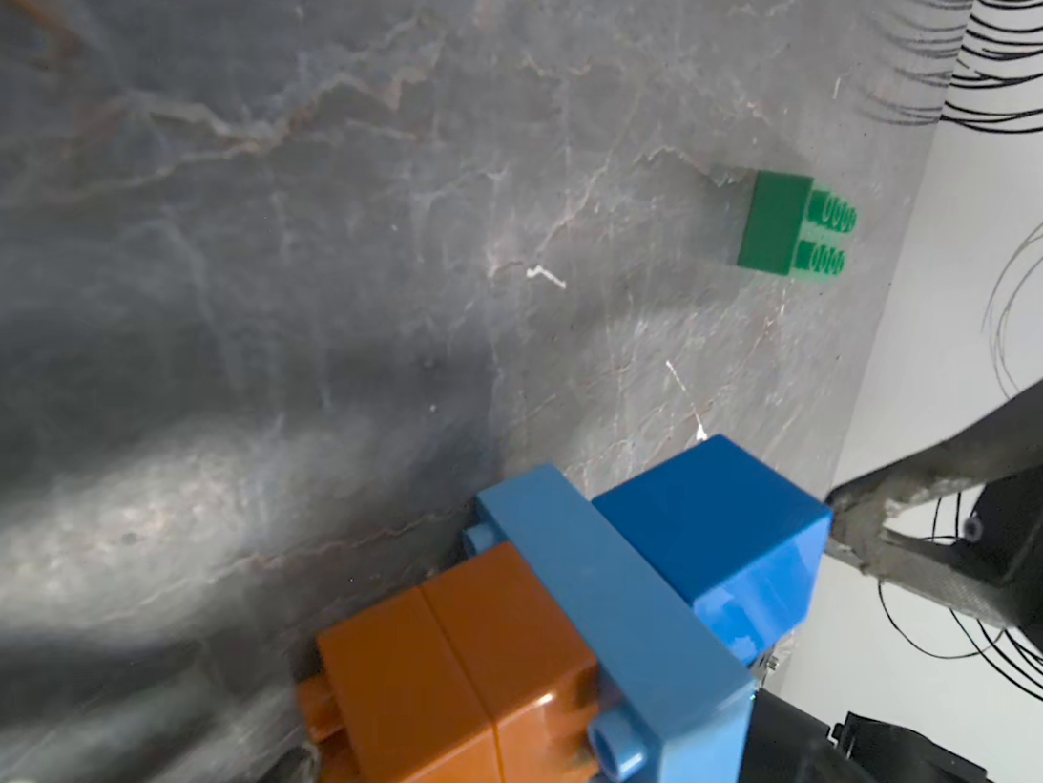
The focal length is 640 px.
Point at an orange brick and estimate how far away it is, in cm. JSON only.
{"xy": [532, 666], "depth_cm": 10.1}
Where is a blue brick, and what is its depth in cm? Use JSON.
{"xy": [717, 518], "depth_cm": 12.9}
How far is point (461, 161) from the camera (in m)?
0.108
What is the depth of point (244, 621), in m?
0.098
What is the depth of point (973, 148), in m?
0.566
